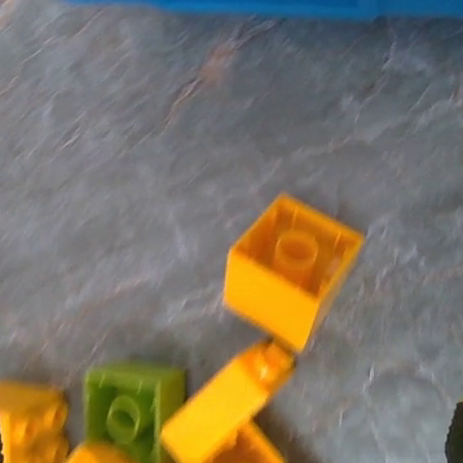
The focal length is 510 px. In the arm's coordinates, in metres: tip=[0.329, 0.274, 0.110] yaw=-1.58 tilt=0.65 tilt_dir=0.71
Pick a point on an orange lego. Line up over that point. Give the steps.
Orange lego: pixel (289, 265)
Spot straight below the gripper: (337, 335)
Offset right in the picture ≈ -0.009 m
Offset up in the picture ≈ 0.025 m
Picture right, in the arm's axes = (cos(yaw), sin(yaw)) = (cos(-1.58), sin(-1.58)) = (-0.009, -1.000)
Picture up, in the arm's axes = (-sin(yaw), cos(yaw)) = (1.000, -0.009)
Move = offset right · picture right + offset up · picture up = -0.009 · (-0.009, -1.000) + 0.025 · (1.000, -0.009) = (0.025, 0.009) m
Target = tip + move = (0.329, 0.274) + (0.025, 0.009) = (0.354, 0.283) m
Distance to move = √(0.025² + 0.009²) = 0.027 m
Lined up before moving (within 0.02 m)? 0.027 ≥ 0.02, so no
